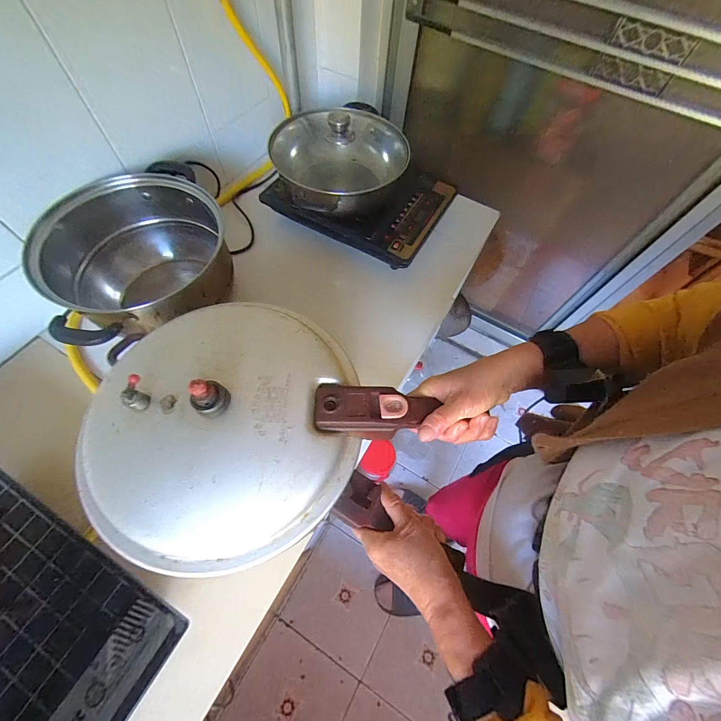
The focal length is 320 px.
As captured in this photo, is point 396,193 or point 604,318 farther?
point 396,193

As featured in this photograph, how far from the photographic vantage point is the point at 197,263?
663 mm

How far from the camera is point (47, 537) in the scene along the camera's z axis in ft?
1.228

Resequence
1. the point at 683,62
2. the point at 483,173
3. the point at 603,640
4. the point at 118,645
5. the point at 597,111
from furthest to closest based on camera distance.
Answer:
the point at 483,173 → the point at 597,111 → the point at 683,62 → the point at 118,645 → the point at 603,640

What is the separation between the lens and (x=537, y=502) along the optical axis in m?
0.334

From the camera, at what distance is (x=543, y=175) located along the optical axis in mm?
930

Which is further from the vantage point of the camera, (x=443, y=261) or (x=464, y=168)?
(x=464, y=168)

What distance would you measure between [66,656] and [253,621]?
19.3 centimetres

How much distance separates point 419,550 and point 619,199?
3.398ft

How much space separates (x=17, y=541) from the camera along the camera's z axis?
370 mm

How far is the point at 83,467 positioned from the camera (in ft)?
0.997

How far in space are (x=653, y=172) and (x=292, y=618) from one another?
156.2cm

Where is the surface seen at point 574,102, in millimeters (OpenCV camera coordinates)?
(503, -606, 757)

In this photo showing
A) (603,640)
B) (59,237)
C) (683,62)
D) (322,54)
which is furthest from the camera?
(322,54)

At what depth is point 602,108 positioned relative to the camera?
745mm

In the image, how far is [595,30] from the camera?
0.628 meters

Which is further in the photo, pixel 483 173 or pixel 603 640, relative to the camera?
pixel 483 173

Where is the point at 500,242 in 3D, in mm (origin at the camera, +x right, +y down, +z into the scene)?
(488, -412, 1125)

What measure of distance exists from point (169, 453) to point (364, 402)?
0.186 meters

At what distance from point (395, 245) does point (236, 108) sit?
49.3 cm

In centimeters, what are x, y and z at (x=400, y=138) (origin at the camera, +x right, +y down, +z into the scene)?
(8.2, -45.4, 66.0)

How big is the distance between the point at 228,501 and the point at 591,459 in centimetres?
29.3

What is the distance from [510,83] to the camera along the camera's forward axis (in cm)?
87.3
